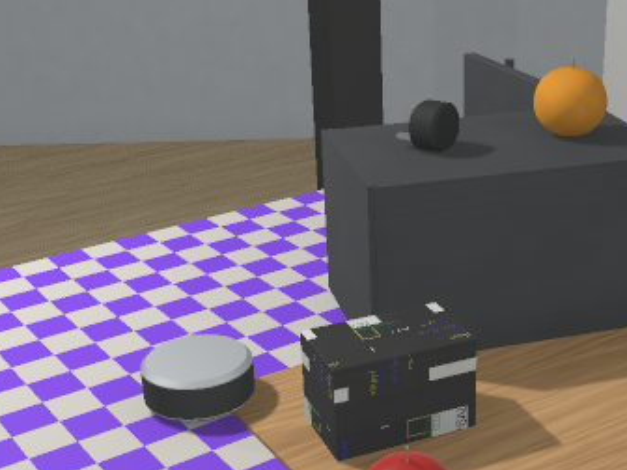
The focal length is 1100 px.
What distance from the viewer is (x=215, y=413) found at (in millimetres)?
832

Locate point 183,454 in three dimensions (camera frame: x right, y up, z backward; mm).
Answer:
(-93, -158, -801)

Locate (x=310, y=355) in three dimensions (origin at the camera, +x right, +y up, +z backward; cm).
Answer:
(-0.2, -8.6, -79.0)

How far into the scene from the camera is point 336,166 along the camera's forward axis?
0.948 m

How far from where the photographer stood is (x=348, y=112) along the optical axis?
2920mm

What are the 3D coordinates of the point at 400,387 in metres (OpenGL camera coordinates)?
(0.061, -0.107, -0.770)

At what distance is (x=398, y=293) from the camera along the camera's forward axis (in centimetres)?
88.1

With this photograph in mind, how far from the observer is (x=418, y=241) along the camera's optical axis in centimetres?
86.8

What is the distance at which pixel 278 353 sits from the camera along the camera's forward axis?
0.938m

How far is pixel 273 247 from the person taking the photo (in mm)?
1162

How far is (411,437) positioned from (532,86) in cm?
48.4

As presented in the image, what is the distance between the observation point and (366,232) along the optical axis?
86.7 cm

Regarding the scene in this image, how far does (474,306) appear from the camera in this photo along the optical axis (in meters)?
0.900
